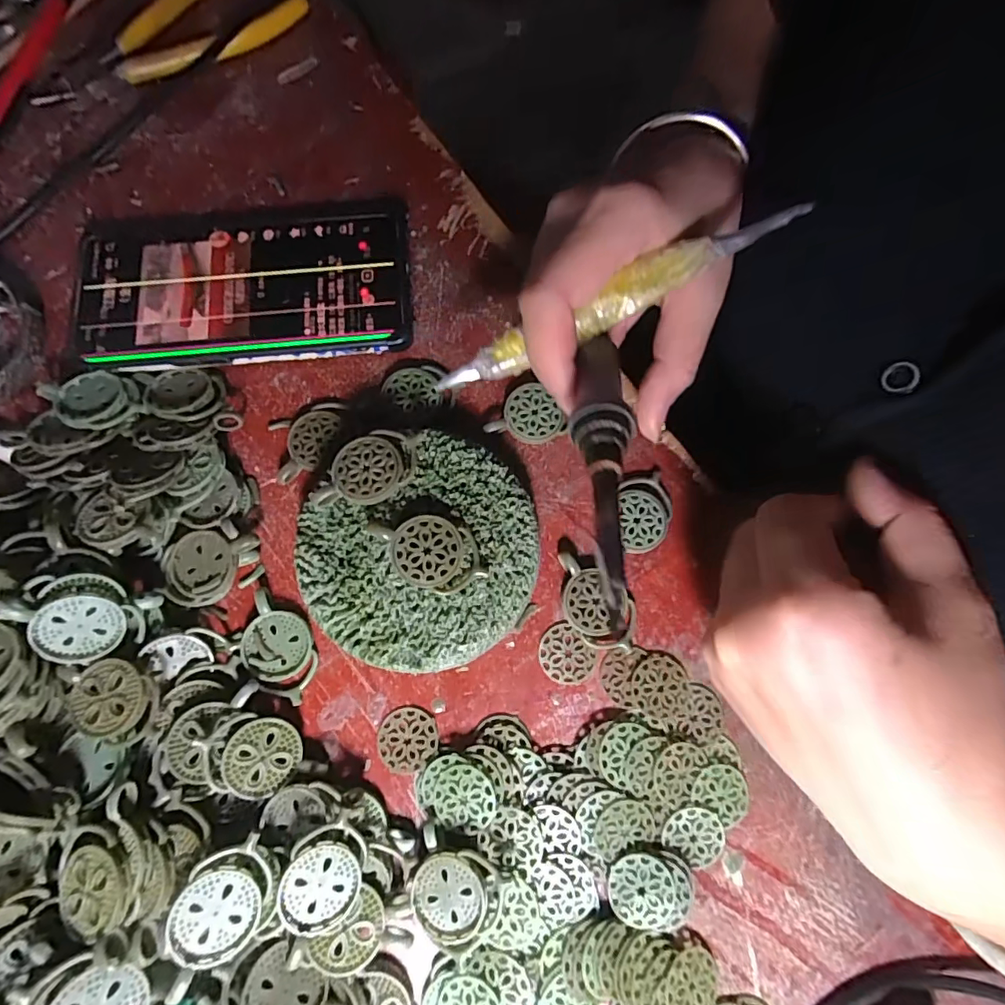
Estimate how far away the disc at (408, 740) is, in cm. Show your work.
Opposite edges: (408, 705), (408, 774)
Real span across the view ~ 3.0 cm
Span in the image = 774 - 705 = 69 px
Focal length ~ 510 px
Depth = focal length * real span / span in the image = 510 * 3.0 / 69 = 22.2 cm
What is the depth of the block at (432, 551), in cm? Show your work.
Opposite edges: (420, 429), (420, 675)
Real span across the view ~ 10.7 cm
Span in the image = 675 - 429 = 246 px
Depth = focal length * real span / span in the image = 510 * 10.7 / 246 = 22.2 cm
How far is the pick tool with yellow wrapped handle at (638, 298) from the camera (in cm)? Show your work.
Opposite edges: (470, 383), (790, 208)
Real span across the view ~ 14.2 cm
Span in the image = sqrt((790 - 470)**2 + (383 - 208)**2) = 365 px
Depth = focal length * real span / span in the image = 510 * 14.2 / 365 = 19.8 cm
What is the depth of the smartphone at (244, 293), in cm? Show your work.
Opposite edges: (74, 299), (410, 272)
Real span across the view ~ 17.0 cm
Span in the image = sqrt((410 - 74)**2 + (299 - 272)**2) = 337 px
Depth = focal length * real span / span in the image = 510 * 17.0 / 337 = 25.7 cm
